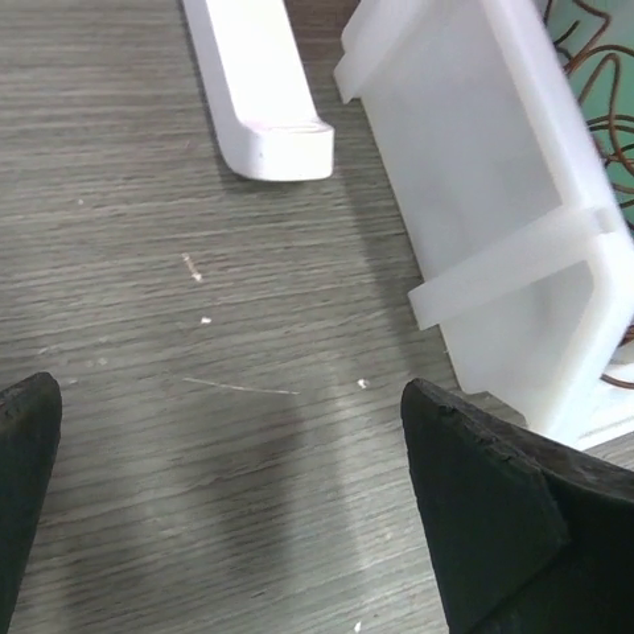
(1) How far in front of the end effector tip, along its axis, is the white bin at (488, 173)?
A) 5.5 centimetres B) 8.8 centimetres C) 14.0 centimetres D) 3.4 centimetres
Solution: A
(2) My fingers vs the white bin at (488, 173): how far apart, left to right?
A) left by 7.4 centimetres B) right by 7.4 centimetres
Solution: B
